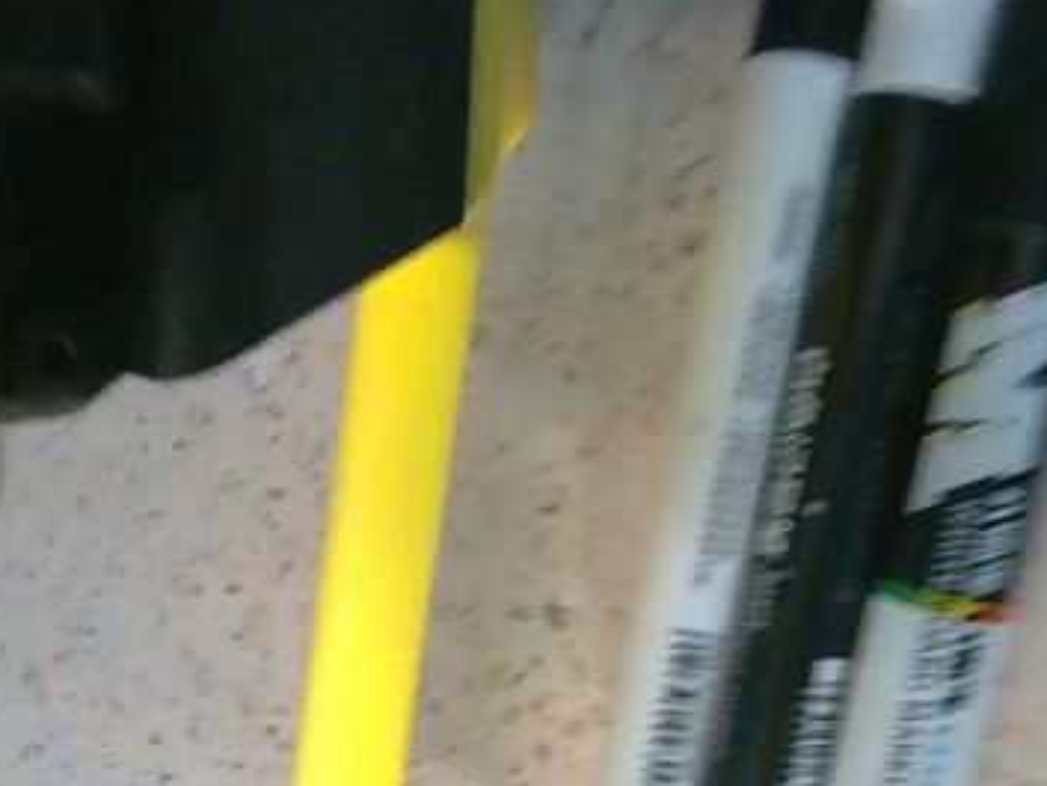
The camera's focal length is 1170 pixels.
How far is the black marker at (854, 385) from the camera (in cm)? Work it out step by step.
True size ≈ 1.7 cm
Edge pixels: (789, 370), (928, 403)
Size in the image = sqrt((928 - 789)^2 + (403 - 370)^2) = 143 px
Distance from the camera = focal length * true size / size in the image = 1170 * 1.7 / 143 = 13.9 cm
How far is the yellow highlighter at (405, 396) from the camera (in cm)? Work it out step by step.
True size ≈ 1.4 cm
Edge pixels: (348, 386), (459, 407)
Size in the image = sqrt((459 - 348)^2 + (407 - 386)^2) = 113 px
Distance from the camera = focal length * true size / size in the image = 1170 * 1.4 / 113 = 14.5 cm
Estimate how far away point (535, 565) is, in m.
0.18
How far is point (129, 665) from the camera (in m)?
0.23
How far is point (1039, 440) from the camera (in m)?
0.13
